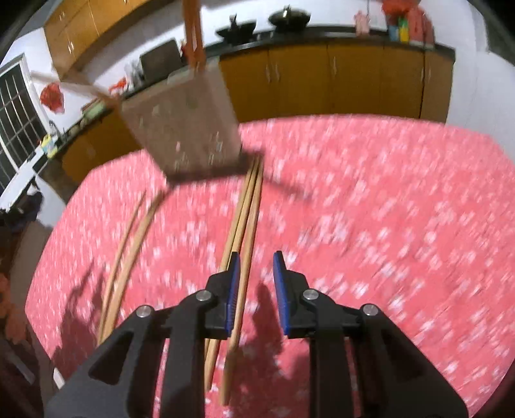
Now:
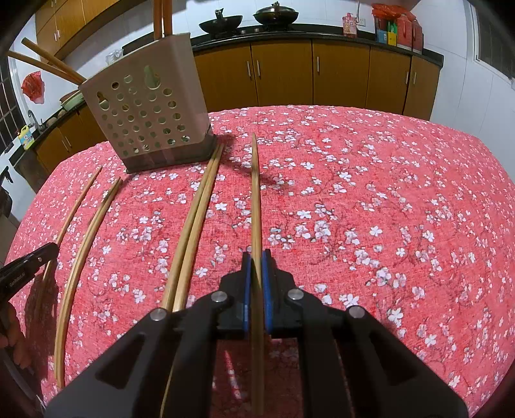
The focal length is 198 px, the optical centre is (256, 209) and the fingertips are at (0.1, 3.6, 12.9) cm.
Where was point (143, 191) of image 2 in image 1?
[187, 200]
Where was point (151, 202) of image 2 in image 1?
[196, 210]
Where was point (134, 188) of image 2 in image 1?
[177, 198]
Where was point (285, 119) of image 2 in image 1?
[308, 131]
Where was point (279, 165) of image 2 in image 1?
[305, 176]
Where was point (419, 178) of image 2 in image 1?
[427, 183]
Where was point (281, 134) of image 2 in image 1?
[305, 146]
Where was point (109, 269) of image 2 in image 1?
[161, 268]
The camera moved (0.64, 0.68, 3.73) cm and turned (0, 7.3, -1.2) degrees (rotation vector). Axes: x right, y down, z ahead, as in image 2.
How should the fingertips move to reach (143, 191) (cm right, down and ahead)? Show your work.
Match in image 1: (187, 200)
Lens distortion: too large to triangulate
Depth by eye: about 19.8 cm
Right of the camera: about -12.8 cm
Down from the camera: about -2.1 cm
From the fingertips = (right, down, depth) - fingertips = (-12.8, -2.1, 19.8) - (0.1, 3.6, 12.9) = (-12.9, -5.7, 6.9) cm
Would closing now pinch that exact spot? no
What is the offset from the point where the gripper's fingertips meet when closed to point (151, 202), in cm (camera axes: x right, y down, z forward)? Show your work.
Match in image 1: (196, 210)
Lens distortion: too large to triangulate
Depth by eye: about 18.3 cm
Right of the camera: about -10.8 cm
Down from the camera: about -0.7 cm
From the fingertips = (right, down, depth) - fingertips = (-10.8, -0.7, 18.3) - (0.1, 3.6, 12.9) = (-10.9, -4.3, 5.4) cm
Would closing now pinch that exact spot? no
